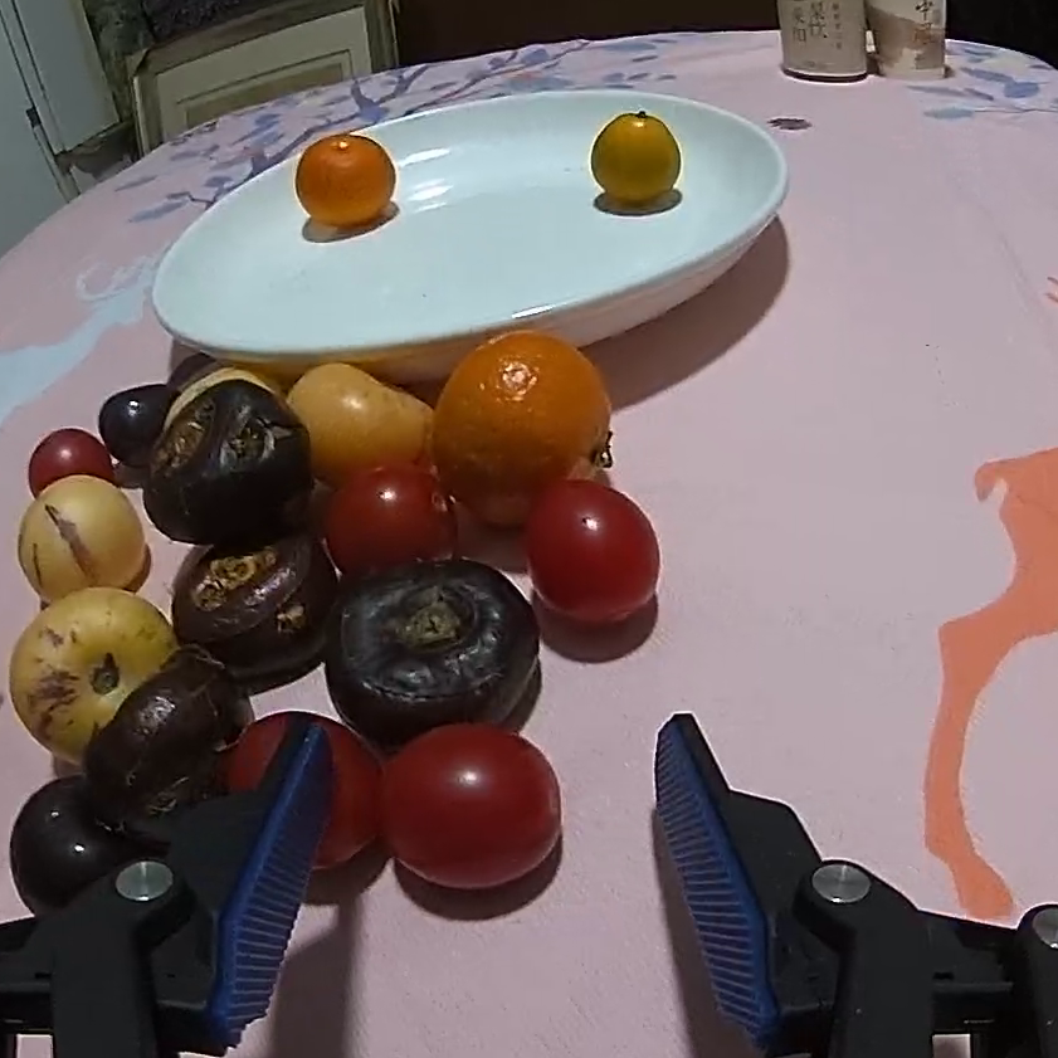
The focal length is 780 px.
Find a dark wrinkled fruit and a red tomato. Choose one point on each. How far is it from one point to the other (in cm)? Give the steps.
Dark wrinkled fruit: at (432, 643), depth ≈ 14.8 cm
Red tomato: at (467, 801), depth ≈ 11.9 cm
Difference in the image plane ≈ 2.3 cm
Depth difference = 14.8 - 11.9 = 2.9 cm
Straight-line distance = √(difference in the image plane² + depth difference²) = √(2.3² + 2.9²) = 3.7 cm
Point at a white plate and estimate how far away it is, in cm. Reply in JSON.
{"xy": [502, 234], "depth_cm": 30.9}
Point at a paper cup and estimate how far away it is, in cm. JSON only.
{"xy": [907, 1], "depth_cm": 39.2}
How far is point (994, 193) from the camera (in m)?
0.29
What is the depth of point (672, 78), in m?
0.49
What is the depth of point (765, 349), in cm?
23.0
